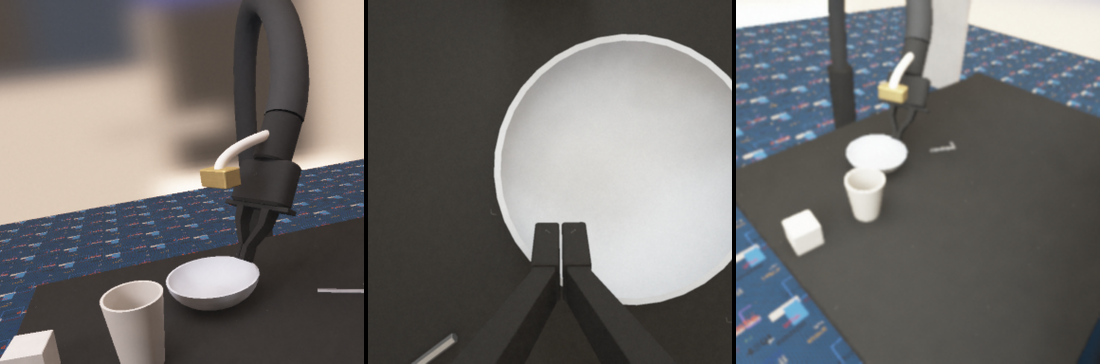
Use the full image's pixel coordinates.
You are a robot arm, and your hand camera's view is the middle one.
Prompt: What distance separates pixel (451, 149) from the camera?
Response: about 16.5 centimeters

Prompt: If I'm looking through this camera, how far away is the bowl near (634, 162)?
Response: about 15.6 centimeters

Prompt: Tell me the distance from the viewpoint to pixel (662, 108).
Response: about 15.0 centimeters

Prompt: please estimate depth for pixel (422, 230)
Response: about 16.5 centimeters

Prompt: Estimate depth: pixel (664, 109).
Response: about 15.0 centimeters

Prompt: What's farther from the viewpoint: pixel (370, 90) or pixel (698, 204)?
Response: pixel (370, 90)

Prompt: What distance is pixel (426, 17) from the camera at?
Response: about 16.7 centimeters

